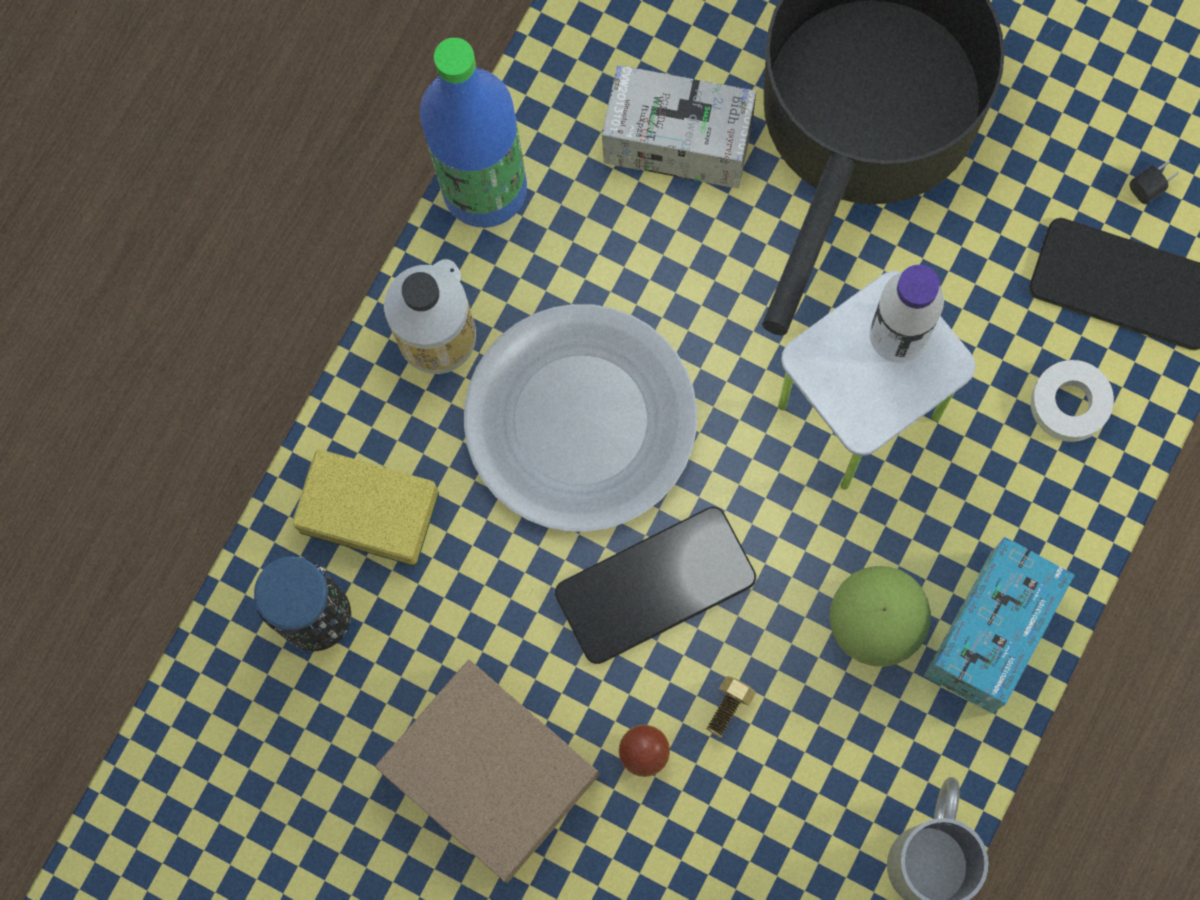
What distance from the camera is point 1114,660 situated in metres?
2.512

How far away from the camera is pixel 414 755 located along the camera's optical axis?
71.23 inches

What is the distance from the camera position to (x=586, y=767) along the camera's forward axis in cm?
180.3

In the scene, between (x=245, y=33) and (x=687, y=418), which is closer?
(x=687, y=418)

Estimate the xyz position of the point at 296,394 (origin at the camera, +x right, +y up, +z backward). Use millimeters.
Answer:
(-357, 65, -2603)

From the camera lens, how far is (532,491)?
6.216 feet

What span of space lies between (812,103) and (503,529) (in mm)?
470

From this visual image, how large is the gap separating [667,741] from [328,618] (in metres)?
0.298

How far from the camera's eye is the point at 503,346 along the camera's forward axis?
191.9 cm

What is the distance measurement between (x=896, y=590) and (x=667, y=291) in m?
0.340

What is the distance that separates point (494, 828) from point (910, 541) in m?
0.429

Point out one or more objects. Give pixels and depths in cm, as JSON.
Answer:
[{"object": "bottle", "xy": [907, 314], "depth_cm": 163.4}, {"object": "sponge", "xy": [366, 507], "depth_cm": 186.7}]

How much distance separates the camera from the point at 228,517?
257.4cm

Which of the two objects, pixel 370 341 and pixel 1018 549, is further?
pixel 370 341

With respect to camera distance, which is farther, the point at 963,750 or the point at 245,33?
the point at 245,33

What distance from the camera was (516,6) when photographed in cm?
270.0

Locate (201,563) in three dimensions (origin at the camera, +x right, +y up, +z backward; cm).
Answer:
(-46.2, -13.1, -256.4)

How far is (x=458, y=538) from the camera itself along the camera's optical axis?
1899 mm
